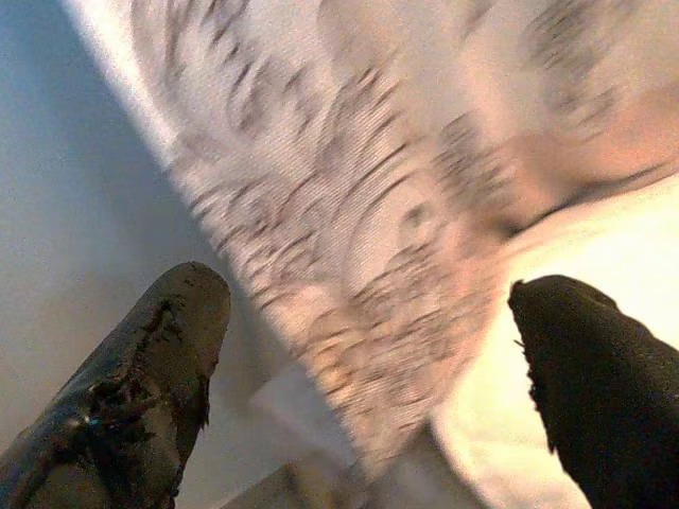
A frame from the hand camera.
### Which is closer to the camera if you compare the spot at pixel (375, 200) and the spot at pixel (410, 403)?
the spot at pixel (375, 200)

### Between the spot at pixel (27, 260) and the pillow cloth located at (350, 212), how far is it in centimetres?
28.0 centimetres

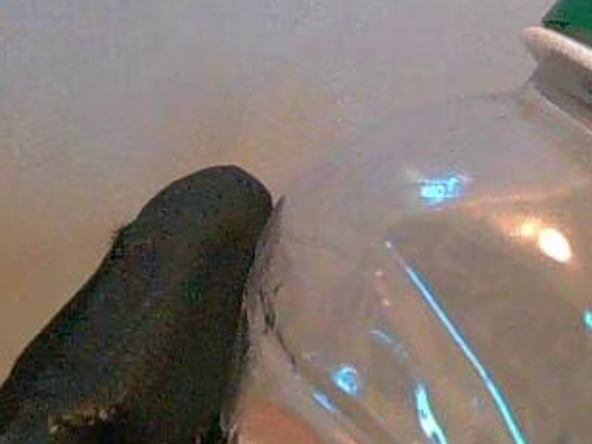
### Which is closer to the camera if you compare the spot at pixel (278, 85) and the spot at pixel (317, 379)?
the spot at pixel (317, 379)

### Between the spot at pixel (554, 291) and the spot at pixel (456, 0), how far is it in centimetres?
17.9 centimetres

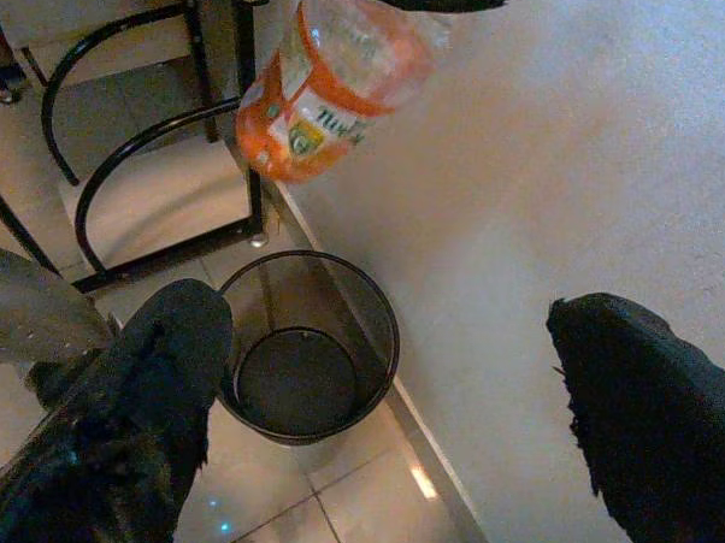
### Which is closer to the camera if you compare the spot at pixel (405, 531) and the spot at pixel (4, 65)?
the spot at pixel (4, 65)

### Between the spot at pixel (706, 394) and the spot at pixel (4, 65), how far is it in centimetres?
82.5 centimetres

